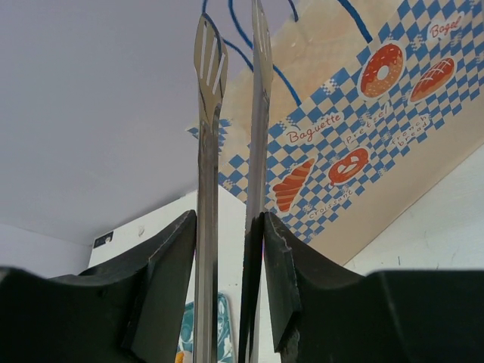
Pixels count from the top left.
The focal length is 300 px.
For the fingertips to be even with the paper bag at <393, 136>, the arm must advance 16.7cm.
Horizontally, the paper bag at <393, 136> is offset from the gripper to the right.
